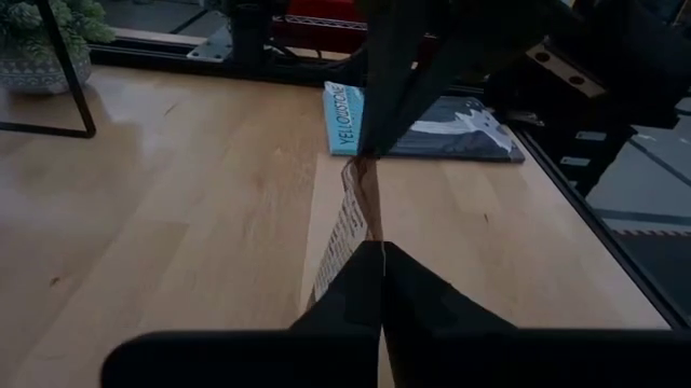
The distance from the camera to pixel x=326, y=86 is 44.9 centimeters.
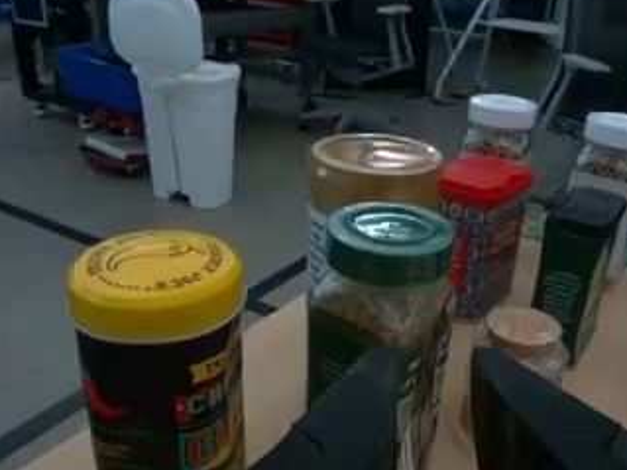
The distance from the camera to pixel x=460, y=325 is 35.8 centimeters.
